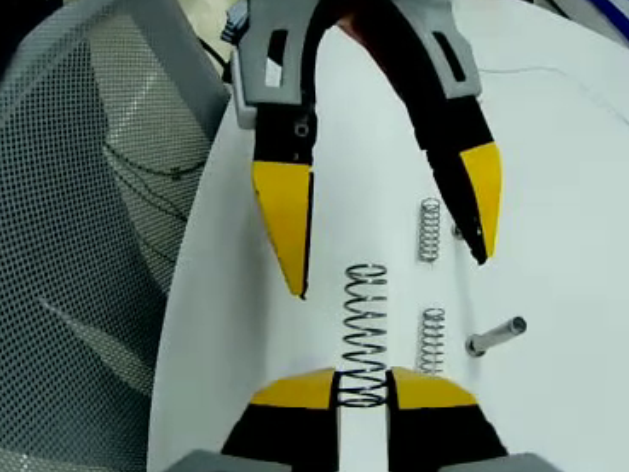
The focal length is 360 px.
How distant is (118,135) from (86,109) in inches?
1.51

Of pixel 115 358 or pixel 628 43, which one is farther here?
pixel 628 43

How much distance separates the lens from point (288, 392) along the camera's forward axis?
0.09m

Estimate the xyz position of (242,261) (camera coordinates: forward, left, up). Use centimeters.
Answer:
(25.2, 5.1, -1.9)

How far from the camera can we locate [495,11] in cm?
52.5

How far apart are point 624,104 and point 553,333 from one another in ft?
1.68

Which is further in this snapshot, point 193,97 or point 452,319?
point 193,97

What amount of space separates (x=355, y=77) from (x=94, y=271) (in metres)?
0.32

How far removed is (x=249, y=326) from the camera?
231mm

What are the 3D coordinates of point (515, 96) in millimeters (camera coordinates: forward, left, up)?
(382, -254, 177)

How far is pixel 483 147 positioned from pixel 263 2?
10.9 cm

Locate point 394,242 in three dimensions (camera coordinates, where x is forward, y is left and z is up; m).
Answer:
(0.269, -0.061, -0.006)

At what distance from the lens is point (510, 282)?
0.26 meters

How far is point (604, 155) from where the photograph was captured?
1.142ft

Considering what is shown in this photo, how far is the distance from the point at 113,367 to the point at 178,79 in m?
0.25

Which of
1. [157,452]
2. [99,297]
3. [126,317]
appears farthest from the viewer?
[126,317]

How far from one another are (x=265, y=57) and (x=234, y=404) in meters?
0.19

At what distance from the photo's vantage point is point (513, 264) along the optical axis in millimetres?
265

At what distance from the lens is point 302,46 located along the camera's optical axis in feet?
0.41

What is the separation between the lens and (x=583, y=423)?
197mm

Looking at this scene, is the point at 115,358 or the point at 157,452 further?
the point at 115,358

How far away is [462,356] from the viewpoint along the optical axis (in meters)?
0.23

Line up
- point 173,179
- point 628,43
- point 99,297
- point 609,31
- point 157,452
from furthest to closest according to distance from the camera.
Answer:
point 609,31 > point 628,43 > point 173,179 > point 99,297 > point 157,452
